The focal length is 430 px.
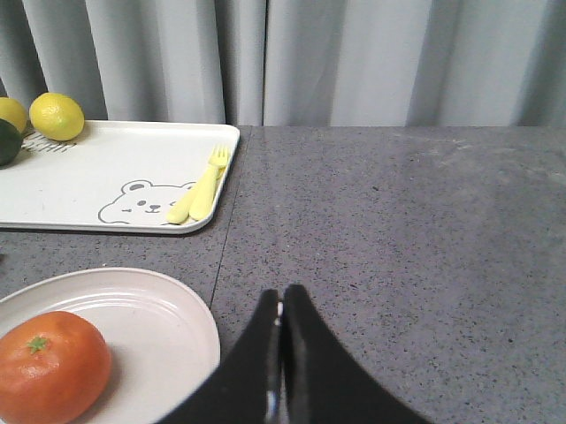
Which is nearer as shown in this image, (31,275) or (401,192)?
(31,275)

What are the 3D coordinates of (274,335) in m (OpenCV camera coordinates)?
(-0.001, 0.027, 0.088)

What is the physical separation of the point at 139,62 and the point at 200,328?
1.620 feet

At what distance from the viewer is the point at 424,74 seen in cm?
66.7

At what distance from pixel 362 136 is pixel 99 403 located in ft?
1.634

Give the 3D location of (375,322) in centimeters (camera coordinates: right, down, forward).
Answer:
(7.8, 9.9, 35.6)

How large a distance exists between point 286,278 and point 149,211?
0.184 meters

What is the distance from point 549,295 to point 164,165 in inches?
17.76

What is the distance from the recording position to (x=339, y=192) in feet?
1.731

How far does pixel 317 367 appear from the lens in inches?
2.97

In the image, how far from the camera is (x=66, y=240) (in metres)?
0.448

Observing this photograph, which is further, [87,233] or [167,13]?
[167,13]

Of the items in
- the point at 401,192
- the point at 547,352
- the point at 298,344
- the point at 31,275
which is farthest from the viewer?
the point at 401,192

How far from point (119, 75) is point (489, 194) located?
54.6 centimetres

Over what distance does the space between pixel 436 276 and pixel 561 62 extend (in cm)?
47.4

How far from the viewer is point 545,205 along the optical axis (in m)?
0.503

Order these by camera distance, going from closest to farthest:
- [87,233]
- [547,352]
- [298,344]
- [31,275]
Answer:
[298,344]
[547,352]
[31,275]
[87,233]

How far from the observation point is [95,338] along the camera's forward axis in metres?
0.288

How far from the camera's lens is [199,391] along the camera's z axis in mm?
70

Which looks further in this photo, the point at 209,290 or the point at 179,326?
the point at 209,290

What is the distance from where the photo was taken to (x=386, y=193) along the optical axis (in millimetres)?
526

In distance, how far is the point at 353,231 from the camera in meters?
0.461

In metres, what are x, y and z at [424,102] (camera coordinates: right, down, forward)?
(0.231, -0.159, 0.699)
